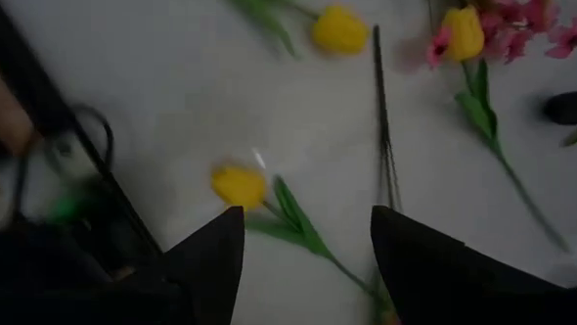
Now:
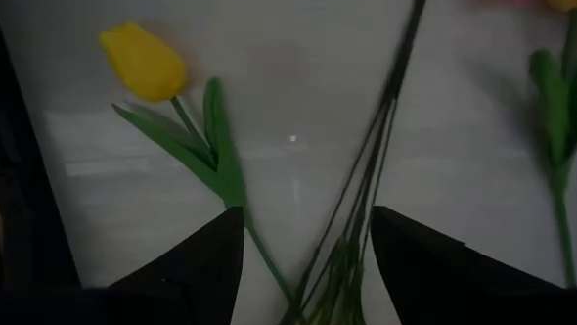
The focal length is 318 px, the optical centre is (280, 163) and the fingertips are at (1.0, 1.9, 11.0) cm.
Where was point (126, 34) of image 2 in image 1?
[229, 178]
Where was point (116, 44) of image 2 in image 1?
[224, 186]
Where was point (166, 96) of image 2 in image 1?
[259, 202]
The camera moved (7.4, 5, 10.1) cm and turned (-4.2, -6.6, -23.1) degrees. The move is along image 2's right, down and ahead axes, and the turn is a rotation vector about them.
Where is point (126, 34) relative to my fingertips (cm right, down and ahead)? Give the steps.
In image 1: (229, 178)
Lens distortion: small
With the camera's turn undone = (229, 178) rotated by (4.2, 6.6, 23.1) degrees = (268, 141)
Parallax in x = 268 - 126 = 142 px
Pixels from centre = 268 - 280 = -12 px
Depth = (focal length * move right - pixels from centre * move ahead) / parallax = (318 * 7.4 - (-12) * 10.1) / 142 = (2353.2 - (-121.2)) / 142 = 2474.4 / 142 = 17.4 cm
Right of the camera = (x - centre x) * depth / focal length = (126 - 280) * 17.4 / 318 = -8.4 cm
Down from the camera = (y - centre y) * depth / focal length = (34 - 163) * 17.4 / 318 = -7.1 cm
From the fingertips = (right, down, depth) - fingertips = (-8.4, -7.1, 17.4) - (1.0, 1.9, 11.0) = (-9.4, -9.0, 6.4) cm
If I closed now, would that point be between the fingertips? no
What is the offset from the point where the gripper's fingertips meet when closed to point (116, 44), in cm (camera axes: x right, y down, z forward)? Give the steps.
In image 1: (224, 186)
Lens distortion: small
With the camera's turn undone = (224, 186) rotated by (4.2, 6.6, 23.1) degrees = (260, 147)
Parallax in x = 260 - 116 = 144 px
Pixels from centre = 260 - 280 = -20 px
Depth = (focal length * move right - pixels from centre * move ahead) / parallax = (318 * 7.4 - (-20) * 10.1) / 144 = (2353.2 - (-202)) / 144 = 2555.2 / 144 = 17.7 cm
Right of the camera = (x - centre x) * depth / focal length = (116 - 280) * 17.7 / 318 = -9.1 cm
Down from the camera = (y - centre y) * depth / focal length = (44 - 163) * 17.7 / 318 = -6.6 cm
From the fingertips = (right, down, depth) - fingertips = (-9.1, -6.6, 17.7) - (1.0, 1.9, 11.0) = (-10.1, -8.5, 6.7) cm
If I closed now, would that point be between the fingertips? no
